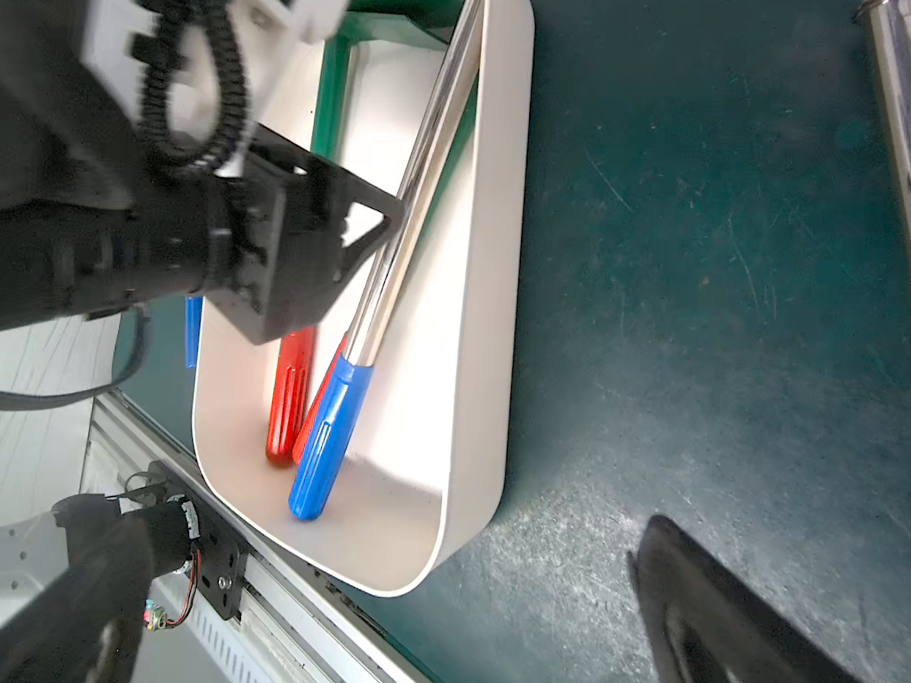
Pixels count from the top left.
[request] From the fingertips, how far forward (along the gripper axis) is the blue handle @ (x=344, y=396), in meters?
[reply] 0.197
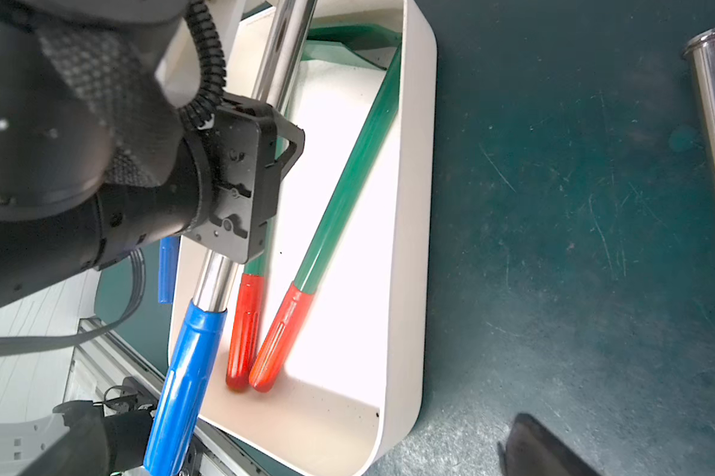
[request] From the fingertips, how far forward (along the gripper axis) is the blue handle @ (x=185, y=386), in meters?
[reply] 0.110
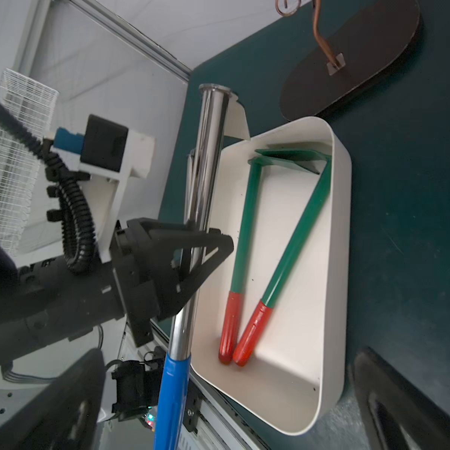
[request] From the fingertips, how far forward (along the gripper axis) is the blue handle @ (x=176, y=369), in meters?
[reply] 0.091
